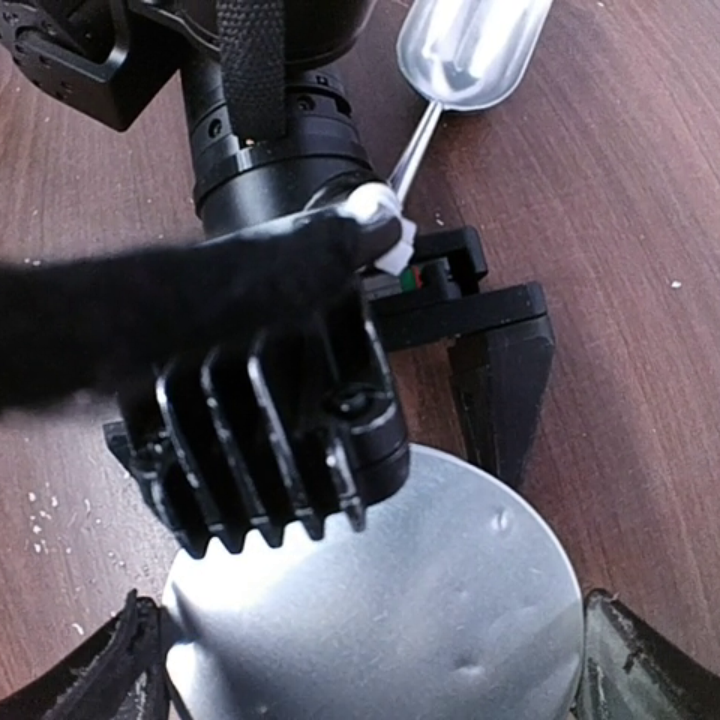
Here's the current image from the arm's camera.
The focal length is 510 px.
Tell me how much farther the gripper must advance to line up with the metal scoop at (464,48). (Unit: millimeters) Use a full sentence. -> Measured along the approach axis, the fingertips are short of the metal scoop at (464,48) by 180 mm.
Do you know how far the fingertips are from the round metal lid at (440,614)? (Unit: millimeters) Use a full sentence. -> The straight-line distance between the gripper tips and the round metal lid is 15 mm.
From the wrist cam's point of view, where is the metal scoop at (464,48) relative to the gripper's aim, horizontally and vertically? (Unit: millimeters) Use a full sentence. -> Depth aside, aligning with the metal scoop at (464,48) needs a move of 44 mm to the right and 136 mm up.
